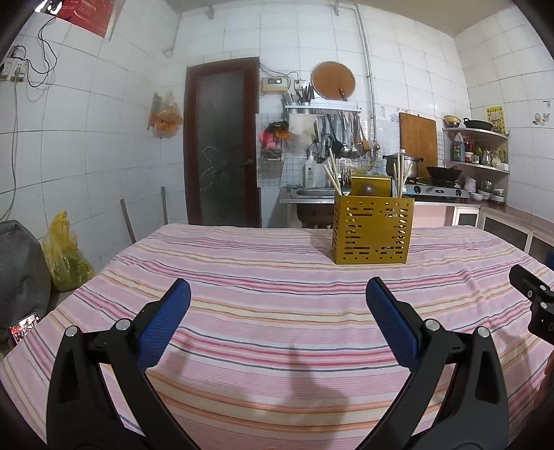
<question>What's the depth to the spot at pixel <375, 95>? In m, please.</question>
<answer>1.43 metres.</answer>
<question>Let me know whether the spot at pixel <279, 54> is farther from the camera than 0.8 metres.</question>
<answer>Yep.</answer>
<question>How far is the spot at pixel <265, 93> away from the spot at pixel <375, 95>? In m, please.</question>
<answer>0.92 metres.</answer>
<question>what depth is the spot at pixel <284, 72> at
In m, please.</question>
<answer>1.42 metres.</answer>
<question>For this image, determine the depth of the spot at pixel <377, 134>. In m, please.</question>
<answer>1.50 metres.</answer>
<question>Find the depth of the spot at pixel <265, 93>. In m, please.</question>
<answer>1.48 metres.</answer>
<question>From the camera, how far is the spot at pixel <237, 86>? In m, please.</question>
<answer>1.48 metres.</answer>
